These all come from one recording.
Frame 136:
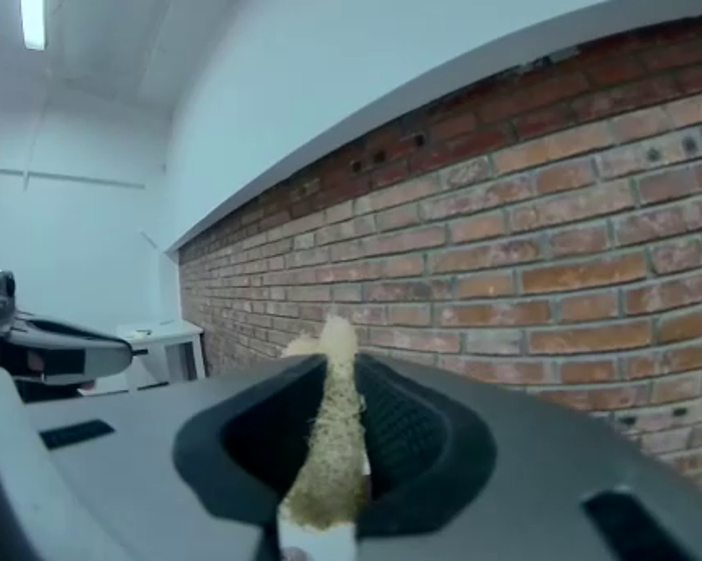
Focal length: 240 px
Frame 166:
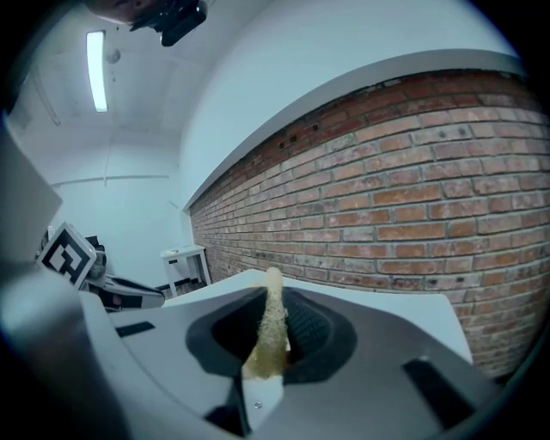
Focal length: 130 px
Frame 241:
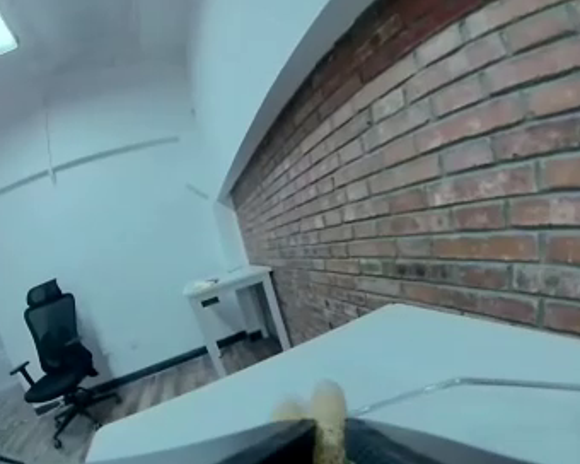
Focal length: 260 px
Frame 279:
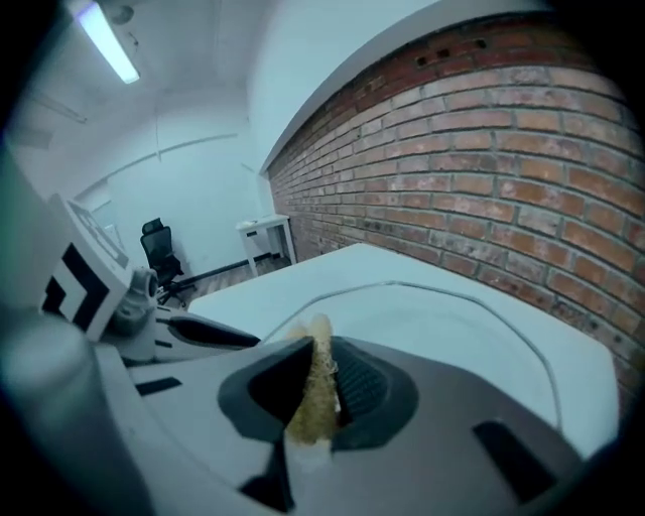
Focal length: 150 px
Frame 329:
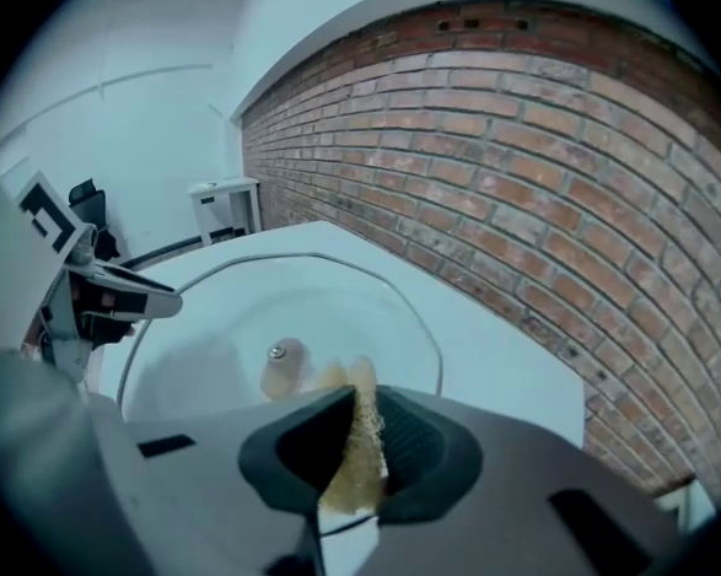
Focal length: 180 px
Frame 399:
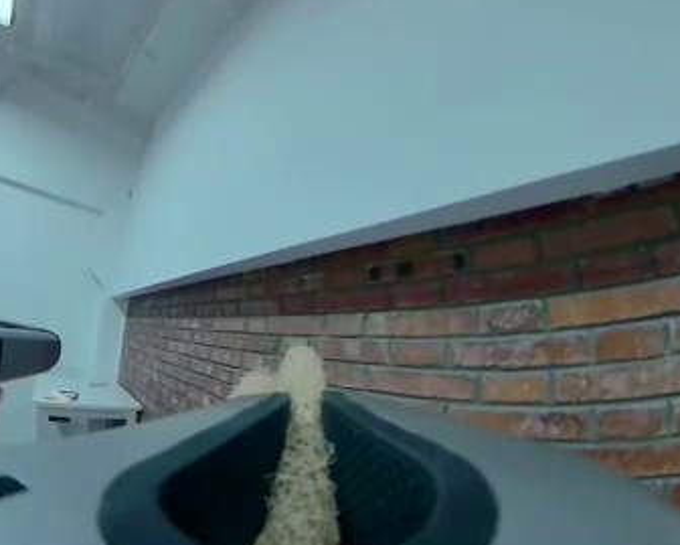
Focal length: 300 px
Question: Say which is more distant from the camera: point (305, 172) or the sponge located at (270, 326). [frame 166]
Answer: point (305, 172)

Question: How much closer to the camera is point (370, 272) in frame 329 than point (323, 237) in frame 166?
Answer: 5.4 inches

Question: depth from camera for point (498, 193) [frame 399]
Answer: 16.3 inches

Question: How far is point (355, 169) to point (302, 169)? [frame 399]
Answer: 6.7 inches

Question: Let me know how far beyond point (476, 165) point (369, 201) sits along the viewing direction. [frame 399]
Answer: 4.9 inches

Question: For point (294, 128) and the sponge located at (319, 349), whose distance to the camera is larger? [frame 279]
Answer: point (294, 128)

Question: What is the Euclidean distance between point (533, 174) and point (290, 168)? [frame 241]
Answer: 36.5 inches

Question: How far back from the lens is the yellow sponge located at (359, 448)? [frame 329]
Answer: 3.4 inches

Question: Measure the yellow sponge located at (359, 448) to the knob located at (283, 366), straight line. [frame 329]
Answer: 4.6 inches

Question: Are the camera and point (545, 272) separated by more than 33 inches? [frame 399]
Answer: no

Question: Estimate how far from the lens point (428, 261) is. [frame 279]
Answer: 18.2 inches

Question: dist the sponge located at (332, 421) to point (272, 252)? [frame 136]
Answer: 35.1 inches

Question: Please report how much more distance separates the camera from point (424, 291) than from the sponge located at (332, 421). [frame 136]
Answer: 17.1 inches

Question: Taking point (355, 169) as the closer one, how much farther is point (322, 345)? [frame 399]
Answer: 5.9 inches

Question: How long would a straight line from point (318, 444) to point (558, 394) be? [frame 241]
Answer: 9.7 inches

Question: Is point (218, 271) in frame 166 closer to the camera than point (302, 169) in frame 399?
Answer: no

